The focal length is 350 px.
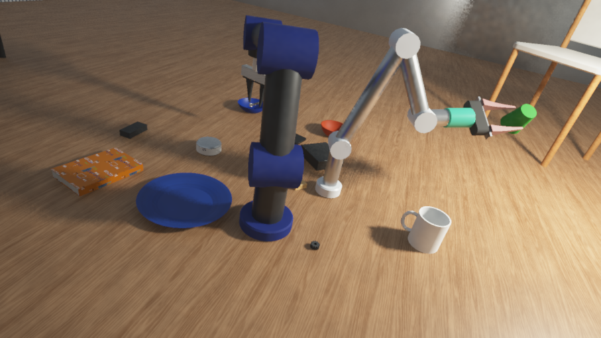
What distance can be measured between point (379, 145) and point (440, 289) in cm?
77.1

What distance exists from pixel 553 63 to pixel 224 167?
1.858 m

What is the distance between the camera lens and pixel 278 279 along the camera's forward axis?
805 millimetres

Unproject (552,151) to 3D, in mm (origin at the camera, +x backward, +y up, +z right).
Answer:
(-1597, 77, 1141)

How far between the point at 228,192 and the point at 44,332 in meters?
0.515

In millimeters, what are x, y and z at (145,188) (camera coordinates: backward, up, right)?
(-968, -54, -426)

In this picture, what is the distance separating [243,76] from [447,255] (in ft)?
2.973

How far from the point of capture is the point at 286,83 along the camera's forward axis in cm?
76.8

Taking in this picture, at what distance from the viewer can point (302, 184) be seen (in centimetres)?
112.7

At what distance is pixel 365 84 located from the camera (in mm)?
2297

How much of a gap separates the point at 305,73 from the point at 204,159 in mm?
555

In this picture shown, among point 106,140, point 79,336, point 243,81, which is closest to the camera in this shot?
point 79,336

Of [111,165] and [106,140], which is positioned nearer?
[111,165]

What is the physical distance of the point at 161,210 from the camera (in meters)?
0.928

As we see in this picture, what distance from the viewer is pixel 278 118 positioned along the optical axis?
2.589ft

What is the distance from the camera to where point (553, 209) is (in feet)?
4.284

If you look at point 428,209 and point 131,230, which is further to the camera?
point 428,209

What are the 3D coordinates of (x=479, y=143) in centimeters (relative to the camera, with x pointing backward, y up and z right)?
(-175.0, 12.8, 88.7)

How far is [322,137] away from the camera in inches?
58.64

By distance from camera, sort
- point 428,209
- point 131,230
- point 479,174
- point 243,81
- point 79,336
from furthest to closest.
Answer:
1. point 243,81
2. point 479,174
3. point 428,209
4. point 131,230
5. point 79,336

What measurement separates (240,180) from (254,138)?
305mm

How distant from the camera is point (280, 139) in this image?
2.640 feet
